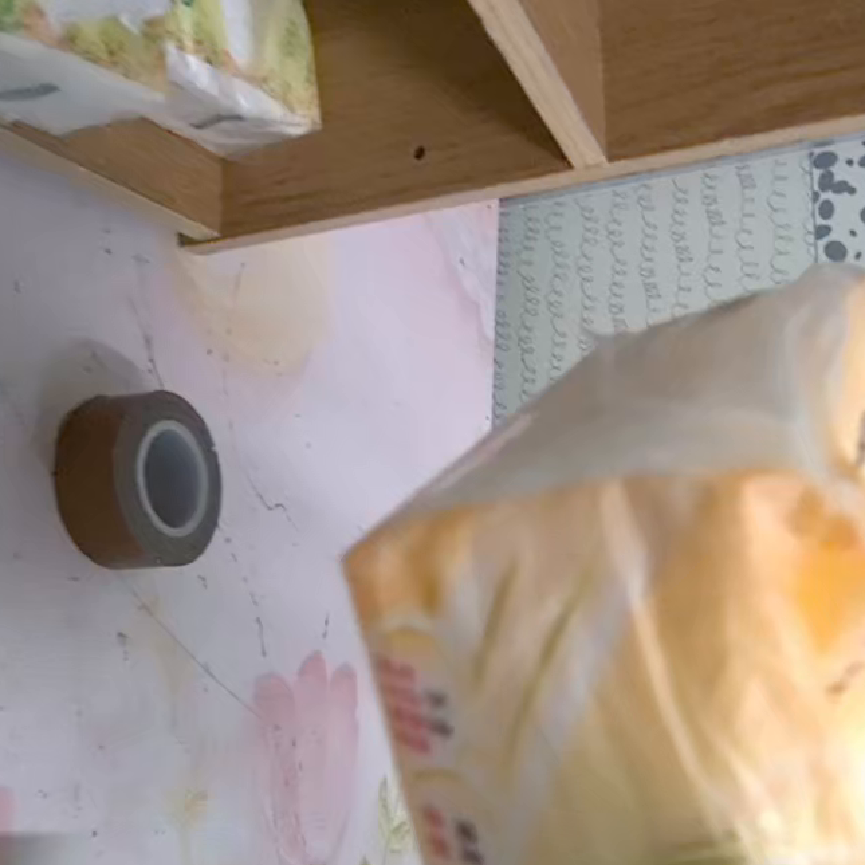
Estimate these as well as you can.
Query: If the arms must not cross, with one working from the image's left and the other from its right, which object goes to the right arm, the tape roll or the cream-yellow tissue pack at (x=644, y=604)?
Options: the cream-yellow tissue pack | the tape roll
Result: the cream-yellow tissue pack
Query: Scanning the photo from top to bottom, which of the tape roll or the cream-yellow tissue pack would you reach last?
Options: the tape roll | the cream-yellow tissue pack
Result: the cream-yellow tissue pack
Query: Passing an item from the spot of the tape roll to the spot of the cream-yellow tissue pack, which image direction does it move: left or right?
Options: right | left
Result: right
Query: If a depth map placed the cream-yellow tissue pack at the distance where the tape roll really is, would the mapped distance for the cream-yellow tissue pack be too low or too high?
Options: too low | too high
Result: too high
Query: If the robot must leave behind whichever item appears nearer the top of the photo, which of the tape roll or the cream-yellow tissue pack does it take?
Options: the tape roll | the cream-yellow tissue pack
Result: the cream-yellow tissue pack
